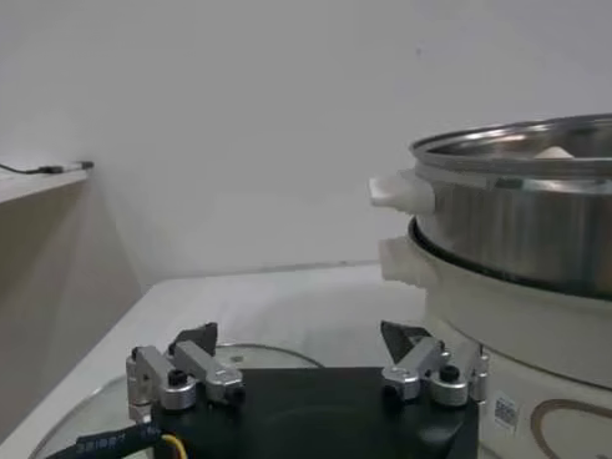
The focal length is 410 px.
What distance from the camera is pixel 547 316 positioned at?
239mm

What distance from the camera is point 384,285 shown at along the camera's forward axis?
612 millimetres

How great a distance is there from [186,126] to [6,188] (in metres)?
0.271

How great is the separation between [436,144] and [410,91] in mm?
261

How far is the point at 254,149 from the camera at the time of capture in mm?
659

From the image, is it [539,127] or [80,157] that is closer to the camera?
[539,127]

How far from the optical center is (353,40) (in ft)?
1.990

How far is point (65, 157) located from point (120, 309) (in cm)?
29.4

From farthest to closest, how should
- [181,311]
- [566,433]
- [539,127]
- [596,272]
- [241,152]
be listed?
[241,152] → [181,311] → [539,127] → [566,433] → [596,272]

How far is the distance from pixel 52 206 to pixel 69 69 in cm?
23.9

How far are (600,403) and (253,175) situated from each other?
0.536 metres

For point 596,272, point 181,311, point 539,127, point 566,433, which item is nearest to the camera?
point 596,272

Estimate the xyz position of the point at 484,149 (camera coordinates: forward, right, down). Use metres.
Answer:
(0.423, 0.178, -0.081)

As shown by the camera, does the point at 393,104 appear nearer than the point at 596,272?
No

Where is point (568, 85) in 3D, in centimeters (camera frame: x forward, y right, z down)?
(60.8, 37.5, -20.6)

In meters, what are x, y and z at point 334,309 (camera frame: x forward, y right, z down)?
(0.554, 0.038, 0.108)

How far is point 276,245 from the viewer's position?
2.307ft

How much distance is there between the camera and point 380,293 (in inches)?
23.08

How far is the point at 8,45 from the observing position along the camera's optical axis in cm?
63.6

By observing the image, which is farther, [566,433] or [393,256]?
[393,256]

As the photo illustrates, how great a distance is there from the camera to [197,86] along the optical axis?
63.7 cm

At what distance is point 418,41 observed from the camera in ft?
1.977

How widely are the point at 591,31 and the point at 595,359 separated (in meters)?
0.547
